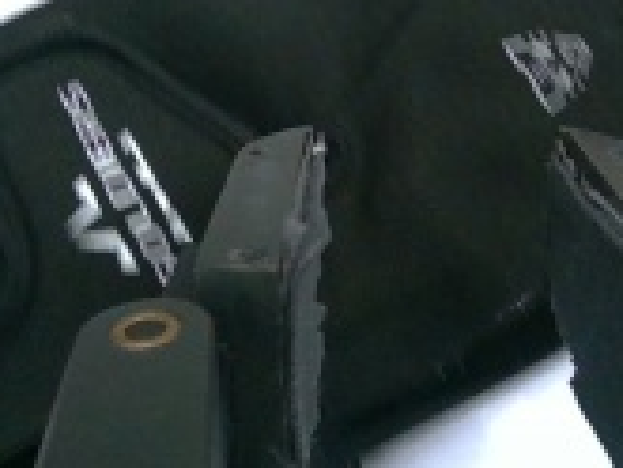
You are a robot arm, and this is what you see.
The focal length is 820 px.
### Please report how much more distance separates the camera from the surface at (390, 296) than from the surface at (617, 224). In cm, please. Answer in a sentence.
The gap is 7.7 cm.

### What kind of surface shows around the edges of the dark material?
A plain, bright white surface or background shows around it.

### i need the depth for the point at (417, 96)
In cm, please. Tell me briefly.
Looks like 16.9 cm.

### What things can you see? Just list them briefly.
Dark item with pale printed markings, gripper fingers, white background

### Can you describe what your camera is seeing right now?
A dark, soft-looking item with silvery-white printed markings fills most of the view, with raised seams on its left side. Dark gripper fingers with worn, ragged edges reach in from the bottom and the right. Bright white areas show at the top left corner and the lower right.

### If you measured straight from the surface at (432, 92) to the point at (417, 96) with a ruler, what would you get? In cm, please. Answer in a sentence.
The distance is about 0.3 cm.

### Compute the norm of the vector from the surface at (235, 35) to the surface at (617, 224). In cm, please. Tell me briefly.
11.3 cm or so.

